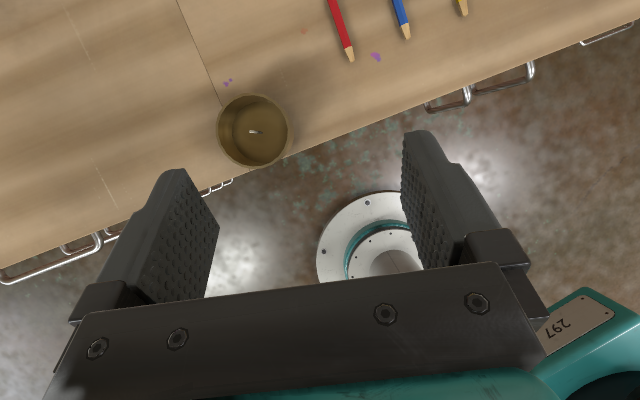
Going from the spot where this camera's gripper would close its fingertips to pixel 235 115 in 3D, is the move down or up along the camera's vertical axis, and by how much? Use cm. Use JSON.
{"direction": "up", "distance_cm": 6.8}

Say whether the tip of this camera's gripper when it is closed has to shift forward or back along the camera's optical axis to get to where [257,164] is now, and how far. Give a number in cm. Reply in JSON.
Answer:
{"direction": "forward", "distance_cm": 12.9}

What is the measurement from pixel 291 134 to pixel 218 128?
2.23 inches

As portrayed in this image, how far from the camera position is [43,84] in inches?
10.43

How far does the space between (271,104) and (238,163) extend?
0.07 m

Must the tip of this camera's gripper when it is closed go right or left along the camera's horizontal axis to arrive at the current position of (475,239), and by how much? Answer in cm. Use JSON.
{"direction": "right", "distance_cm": 4.7}

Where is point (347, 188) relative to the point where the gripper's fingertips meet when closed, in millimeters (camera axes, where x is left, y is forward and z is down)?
(-112, 1015, -37)

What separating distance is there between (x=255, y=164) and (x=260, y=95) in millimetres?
57

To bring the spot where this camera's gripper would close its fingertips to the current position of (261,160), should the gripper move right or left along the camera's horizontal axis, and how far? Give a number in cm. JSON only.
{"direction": "left", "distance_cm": 4.5}

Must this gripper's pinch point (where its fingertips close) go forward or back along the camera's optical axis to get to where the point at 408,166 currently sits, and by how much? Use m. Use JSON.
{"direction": "back", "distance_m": 0.019}

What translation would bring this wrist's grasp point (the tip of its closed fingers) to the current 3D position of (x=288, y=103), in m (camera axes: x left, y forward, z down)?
(0.020, 0.139, -0.079)

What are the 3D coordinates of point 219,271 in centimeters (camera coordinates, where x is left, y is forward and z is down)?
(39.9, 120.7, 28.4)

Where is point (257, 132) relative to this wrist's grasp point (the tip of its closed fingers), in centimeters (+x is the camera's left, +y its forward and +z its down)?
(4.3, 11.8, -4.9)

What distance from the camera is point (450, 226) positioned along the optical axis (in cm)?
8.1

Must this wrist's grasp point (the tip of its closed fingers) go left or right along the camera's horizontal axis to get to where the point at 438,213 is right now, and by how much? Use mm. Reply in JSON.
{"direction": "right", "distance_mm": 42}

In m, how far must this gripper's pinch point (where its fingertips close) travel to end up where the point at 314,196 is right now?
1.02

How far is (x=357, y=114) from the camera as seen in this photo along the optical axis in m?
0.27

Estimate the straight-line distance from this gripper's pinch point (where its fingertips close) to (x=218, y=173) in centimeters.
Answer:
17.4

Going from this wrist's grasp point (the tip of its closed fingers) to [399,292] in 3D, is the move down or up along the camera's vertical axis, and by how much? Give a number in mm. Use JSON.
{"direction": "down", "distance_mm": 26}

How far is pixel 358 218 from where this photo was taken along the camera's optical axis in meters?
1.12
